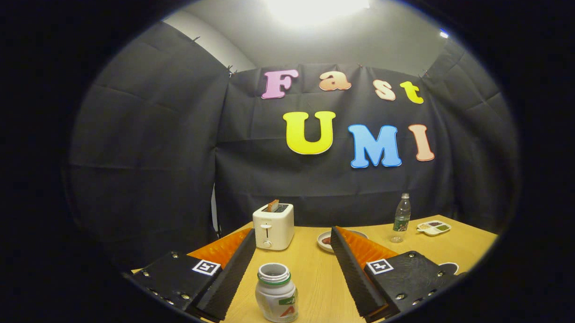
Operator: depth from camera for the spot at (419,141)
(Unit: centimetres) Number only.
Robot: 73
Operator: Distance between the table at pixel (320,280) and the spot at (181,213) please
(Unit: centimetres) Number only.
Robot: 71
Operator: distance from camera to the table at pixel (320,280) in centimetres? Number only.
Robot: 27
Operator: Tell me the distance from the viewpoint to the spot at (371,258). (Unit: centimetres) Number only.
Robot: 7
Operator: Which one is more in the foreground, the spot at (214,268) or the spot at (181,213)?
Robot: spot at (214,268)
